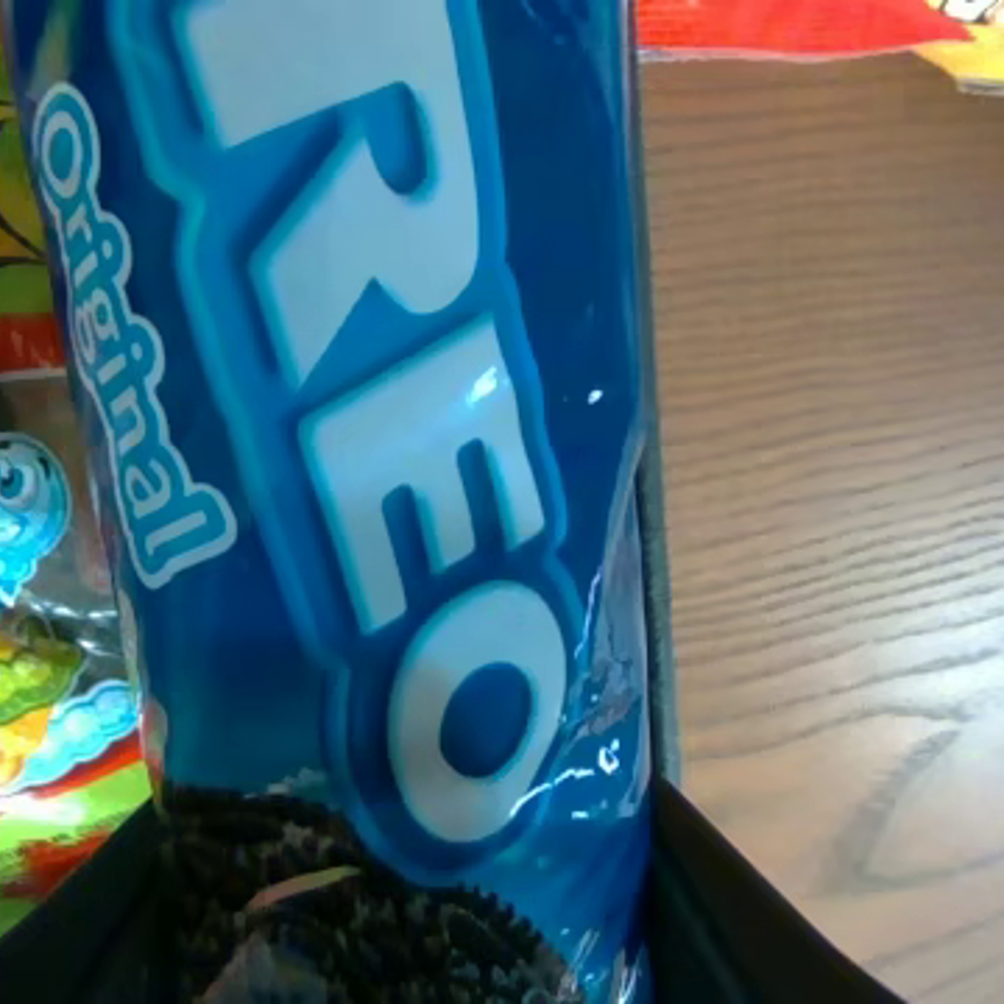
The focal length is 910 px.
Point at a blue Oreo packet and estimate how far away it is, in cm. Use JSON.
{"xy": [338, 168], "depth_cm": 5.4}
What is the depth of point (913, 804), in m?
0.261
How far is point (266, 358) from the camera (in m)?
0.056
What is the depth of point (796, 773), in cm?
23.9
